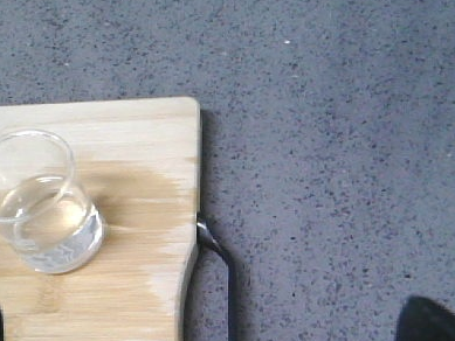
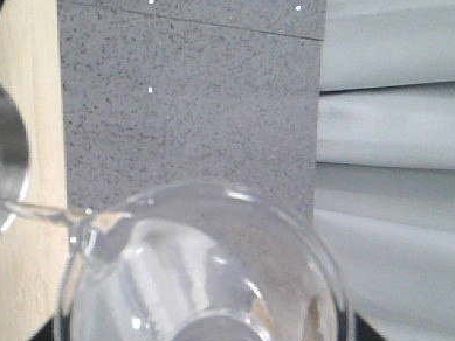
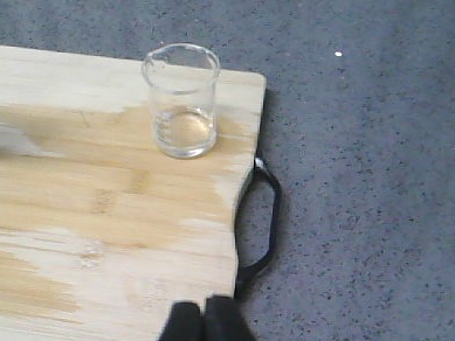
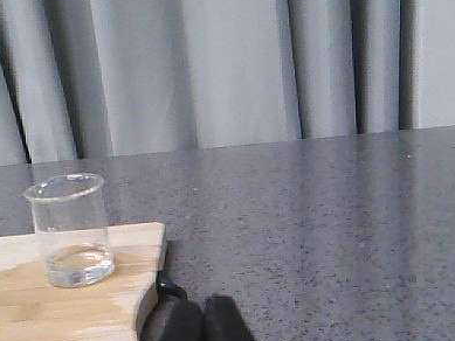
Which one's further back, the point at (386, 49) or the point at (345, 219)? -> the point at (386, 49)
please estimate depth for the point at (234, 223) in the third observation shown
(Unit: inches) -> 13.8 inches
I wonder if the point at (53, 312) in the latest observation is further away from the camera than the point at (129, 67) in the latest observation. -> no
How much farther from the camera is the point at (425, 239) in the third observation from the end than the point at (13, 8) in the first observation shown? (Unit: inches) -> 3.0 inches
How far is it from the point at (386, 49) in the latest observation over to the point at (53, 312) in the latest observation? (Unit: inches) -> 21.5 inches
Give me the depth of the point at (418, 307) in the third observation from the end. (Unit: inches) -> 21.2 inches
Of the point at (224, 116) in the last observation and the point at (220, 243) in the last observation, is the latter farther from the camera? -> no
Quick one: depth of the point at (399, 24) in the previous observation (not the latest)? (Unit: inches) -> 21.0 inches
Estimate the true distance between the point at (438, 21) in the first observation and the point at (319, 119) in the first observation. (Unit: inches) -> 4.6 inches
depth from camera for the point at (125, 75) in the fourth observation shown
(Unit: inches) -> 28.4 inches
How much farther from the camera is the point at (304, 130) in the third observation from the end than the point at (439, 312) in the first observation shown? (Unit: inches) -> 17.6 inches
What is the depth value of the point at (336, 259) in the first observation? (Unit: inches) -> 11.7 inches
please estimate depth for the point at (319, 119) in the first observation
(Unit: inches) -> 13.9 inches
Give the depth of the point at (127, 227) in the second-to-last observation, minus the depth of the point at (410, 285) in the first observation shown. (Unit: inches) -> 2.2 inches
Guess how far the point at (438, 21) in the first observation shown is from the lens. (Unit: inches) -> 15.6 inches
